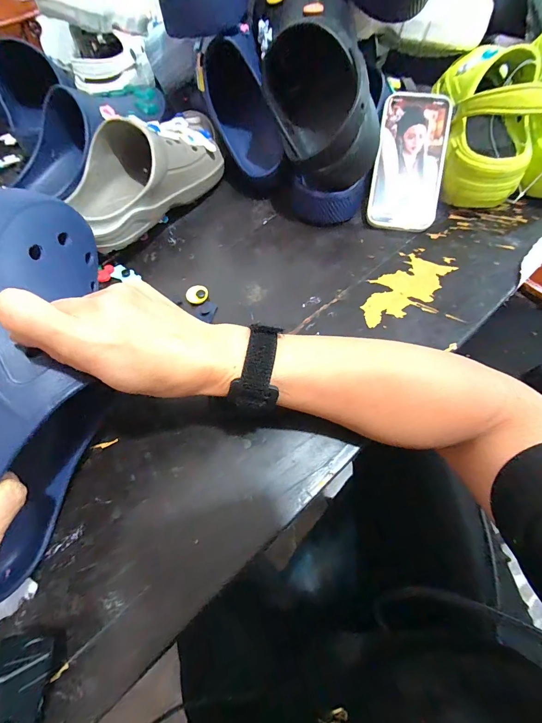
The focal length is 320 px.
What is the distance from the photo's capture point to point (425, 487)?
42.9 cm

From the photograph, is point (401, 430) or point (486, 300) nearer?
point (401, 430)

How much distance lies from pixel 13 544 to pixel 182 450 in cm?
13.9

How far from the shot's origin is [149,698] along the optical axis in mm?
809

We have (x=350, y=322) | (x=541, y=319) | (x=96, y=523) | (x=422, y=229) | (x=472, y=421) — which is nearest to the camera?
(x=472, y=421)

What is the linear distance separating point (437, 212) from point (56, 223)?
0.427 meters

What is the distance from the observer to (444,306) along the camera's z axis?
1.178ft

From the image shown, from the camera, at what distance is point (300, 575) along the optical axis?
0.579 m

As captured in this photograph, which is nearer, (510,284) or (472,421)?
(472,421)

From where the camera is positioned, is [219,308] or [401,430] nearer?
[401,430]

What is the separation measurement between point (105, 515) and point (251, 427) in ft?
0.474

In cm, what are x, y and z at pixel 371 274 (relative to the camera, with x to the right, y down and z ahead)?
(12.0, -10.3, 38.4)

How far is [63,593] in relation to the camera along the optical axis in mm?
251

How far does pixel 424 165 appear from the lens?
402mm

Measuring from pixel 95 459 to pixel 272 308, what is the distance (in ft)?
0.763

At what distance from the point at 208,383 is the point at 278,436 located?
0.102m

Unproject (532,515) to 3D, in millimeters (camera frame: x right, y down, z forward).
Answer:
(158, 93, 194)

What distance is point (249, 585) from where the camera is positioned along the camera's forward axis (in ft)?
1.638

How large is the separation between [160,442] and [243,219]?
0.314m

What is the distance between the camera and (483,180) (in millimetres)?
384

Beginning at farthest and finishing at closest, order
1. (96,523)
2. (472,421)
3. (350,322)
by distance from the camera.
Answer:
(350,322), (96,523), (472,421)

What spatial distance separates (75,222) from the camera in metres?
0.277

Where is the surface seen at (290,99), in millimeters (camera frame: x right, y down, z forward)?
(24, -325, 399)
